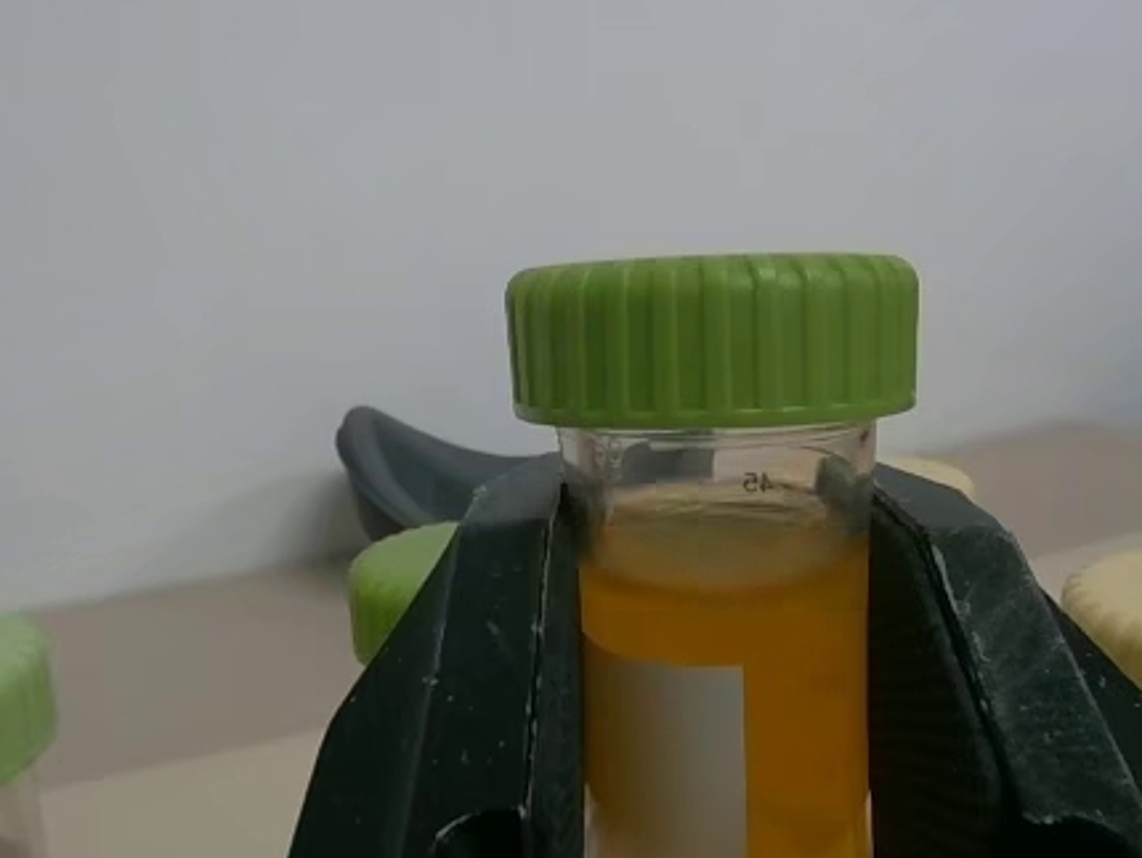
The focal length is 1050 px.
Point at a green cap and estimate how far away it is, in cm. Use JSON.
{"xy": [763, 338], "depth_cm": 7.2}
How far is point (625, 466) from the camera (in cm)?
7.9
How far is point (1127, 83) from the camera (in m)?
0.790
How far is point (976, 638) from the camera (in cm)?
6.6
